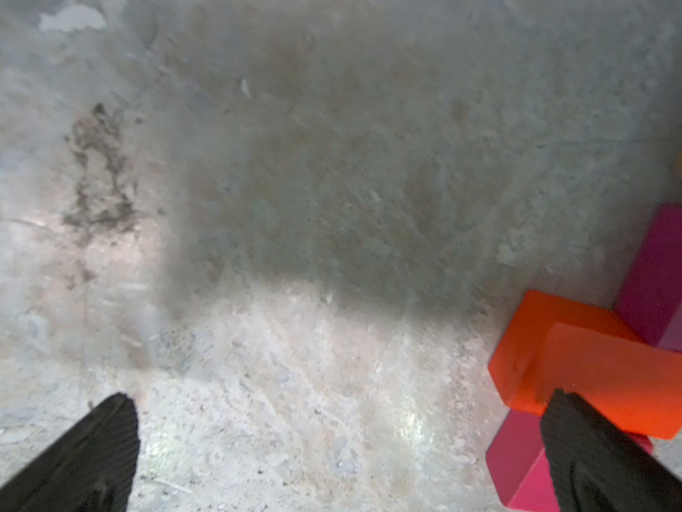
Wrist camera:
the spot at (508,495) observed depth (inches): 4.8
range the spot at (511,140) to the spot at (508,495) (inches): 3.6
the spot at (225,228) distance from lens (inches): 3.8
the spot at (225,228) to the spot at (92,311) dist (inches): 1.5
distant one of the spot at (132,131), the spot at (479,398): spot at (479,398)
